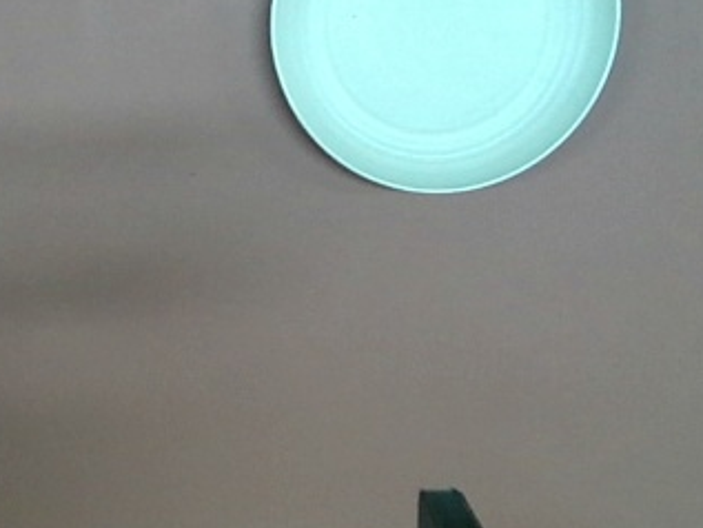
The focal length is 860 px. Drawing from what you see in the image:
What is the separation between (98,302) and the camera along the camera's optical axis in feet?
2.006

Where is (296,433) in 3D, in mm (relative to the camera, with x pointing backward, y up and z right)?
(-657, -126, -44)

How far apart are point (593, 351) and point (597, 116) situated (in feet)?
0.563

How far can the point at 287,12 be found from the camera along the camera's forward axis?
0.552m

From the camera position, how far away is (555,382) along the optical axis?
665mm

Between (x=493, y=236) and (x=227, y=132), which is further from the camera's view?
(x=493, y=236)

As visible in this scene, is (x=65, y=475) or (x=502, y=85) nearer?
(x=502, y=85)

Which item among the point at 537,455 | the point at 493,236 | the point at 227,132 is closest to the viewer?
the point at 227,132

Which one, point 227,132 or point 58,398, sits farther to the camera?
point 58,398

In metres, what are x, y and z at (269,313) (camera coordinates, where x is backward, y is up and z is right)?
(-0.627, -0.036, -0.061)

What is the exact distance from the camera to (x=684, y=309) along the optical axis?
658 mm

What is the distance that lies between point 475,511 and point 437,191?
10.13 inches

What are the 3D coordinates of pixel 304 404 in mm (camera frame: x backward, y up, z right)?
(-651, -104, -37)

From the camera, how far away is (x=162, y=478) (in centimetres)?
65.8

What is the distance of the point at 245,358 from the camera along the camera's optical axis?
0.635 meters

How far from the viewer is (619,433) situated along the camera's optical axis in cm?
68.2

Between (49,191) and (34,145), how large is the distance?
35 millimetres

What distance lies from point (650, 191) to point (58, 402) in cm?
45.3

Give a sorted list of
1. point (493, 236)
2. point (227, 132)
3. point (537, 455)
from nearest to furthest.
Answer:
point (227, 132), point (493, 236), point (537, 455)

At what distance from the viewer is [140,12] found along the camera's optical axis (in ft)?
1.819

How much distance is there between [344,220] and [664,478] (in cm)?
31.5

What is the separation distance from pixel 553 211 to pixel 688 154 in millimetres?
98

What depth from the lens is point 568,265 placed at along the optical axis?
638mm
